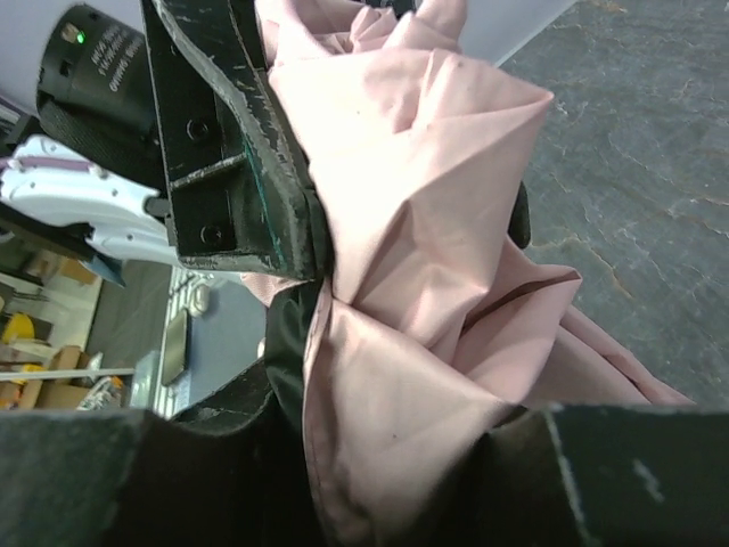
In camera coordinates, the point at <84, 488> has a depth of 3.1 cm.
Between the point at <155, 27> and the point at <238, 43>, the one that comes first in depth is the point at <238, 43>.
The range from the camera to the point at <653, 153> is 38.1 cm.
The point at <428, 117> has a depth from the camera of 6.4 cm.
In this image, the depth of the point at <685, 247> is roughly 33.7 cm.
Between the point at <653, 153> and the point at <640, 344>, the distance is 17.0 cm.
